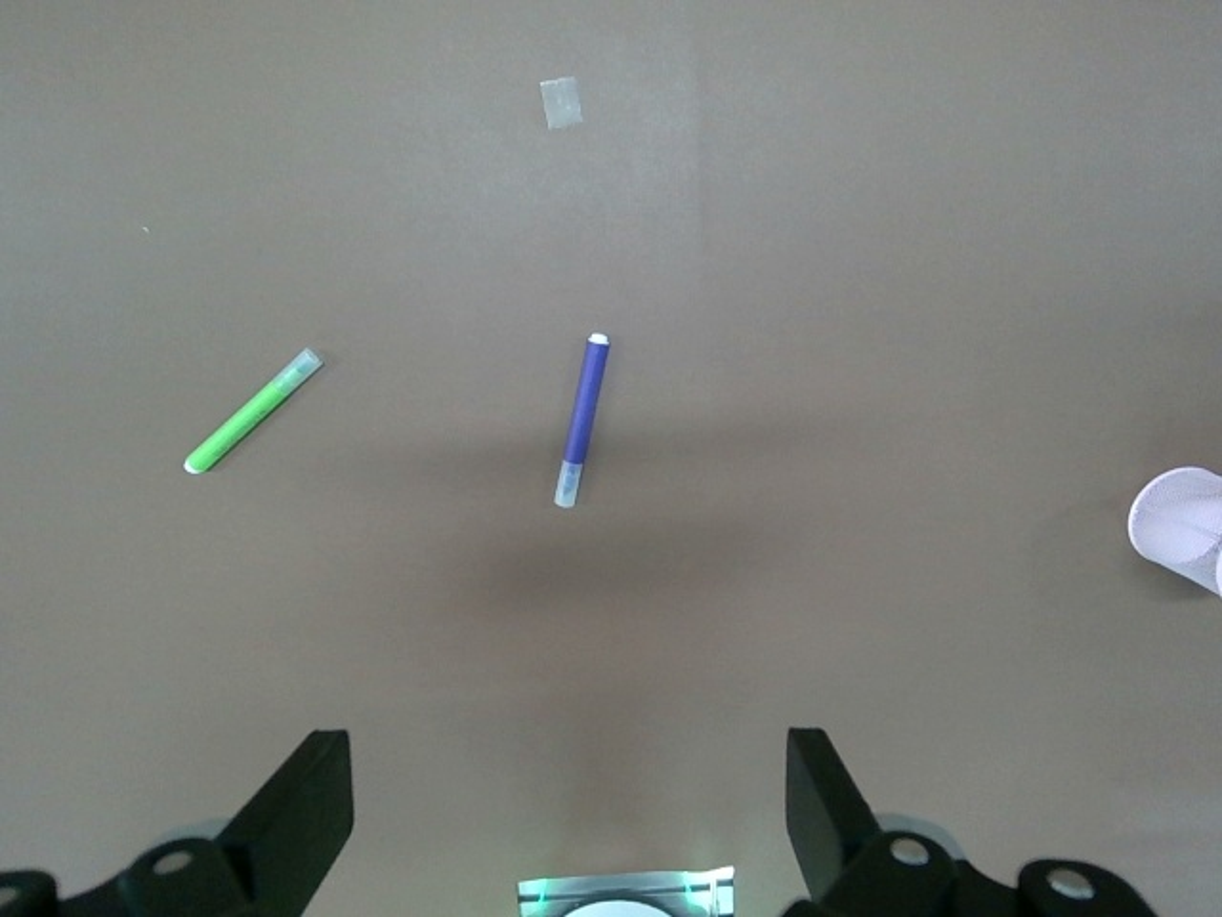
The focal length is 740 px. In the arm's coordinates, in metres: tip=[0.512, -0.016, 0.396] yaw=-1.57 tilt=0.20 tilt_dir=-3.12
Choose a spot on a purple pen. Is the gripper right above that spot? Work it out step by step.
Purple pen: pixel (596, 348)
Where the gripper would land: (599, 398)
Error right in the picture ≈ -0.002 m
Error up in the picture ≈ 0.038 m
Picture right, in the arm's axes = (cos(yaw), sin(yaw)) = (cos(-1.57), sin(-1.57)) = (0.001, -1.000)
Picture up, in the arm's axes = (-sin(yaw), cos(yaw)) = (1.000, 0.001)
Move = error right × picture right + error up × picture up = -0.002 × (0.001, -1.000) + 0.038 × (1.000, 0.001) = (0.038, 0.002) m
Goal = tip + move = (0.512, -0.016) + (0.038, 0.002) = (0.550, -0.014) m
Distance to move = √(0.038² + 0.002²) = 0.038 m
Lined up (within 0.02 m)? 0.038 ≥ 0.02, so no
